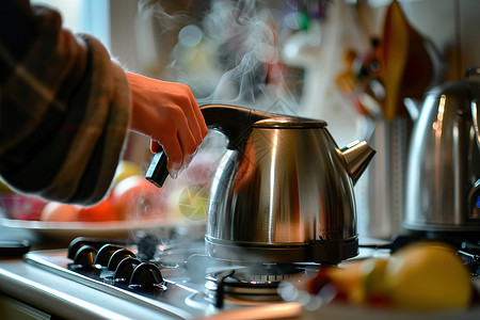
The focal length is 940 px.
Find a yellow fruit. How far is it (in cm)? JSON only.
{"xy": [428, 277], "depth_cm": 73.0}
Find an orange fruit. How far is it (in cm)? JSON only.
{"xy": [138, 198], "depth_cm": 153.0}
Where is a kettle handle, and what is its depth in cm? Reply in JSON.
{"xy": [220, 123], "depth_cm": 107.9}
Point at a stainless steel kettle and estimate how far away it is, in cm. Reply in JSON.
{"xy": [280, 190], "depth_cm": 105.3}
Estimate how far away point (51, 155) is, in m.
0.91
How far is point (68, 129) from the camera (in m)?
0.91
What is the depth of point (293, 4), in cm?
185.4
